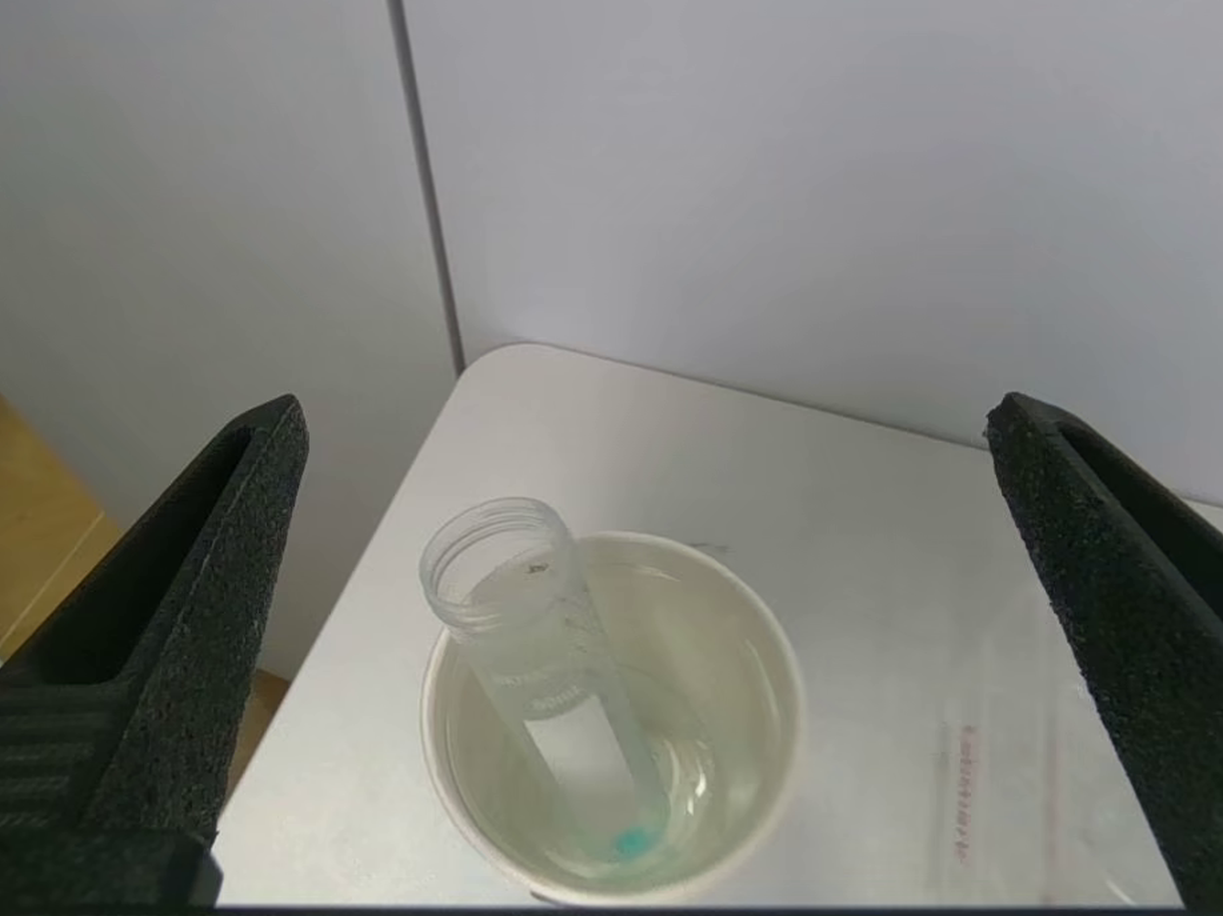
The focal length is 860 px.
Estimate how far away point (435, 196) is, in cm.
32.6
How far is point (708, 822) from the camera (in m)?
0.178
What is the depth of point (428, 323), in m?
0.383
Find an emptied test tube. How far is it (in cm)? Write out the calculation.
Location: (500, 562)
Endpoints: (499, 714), (608, 650)
Size in the image = sqrt((608 - 499)**2 + (714 - 650)**2) = 126 px
Actual size ~ 2.9 cm
Distance = focal length * actual size / size in the image = 860 * 2.9 / 126 = 19.8 cm
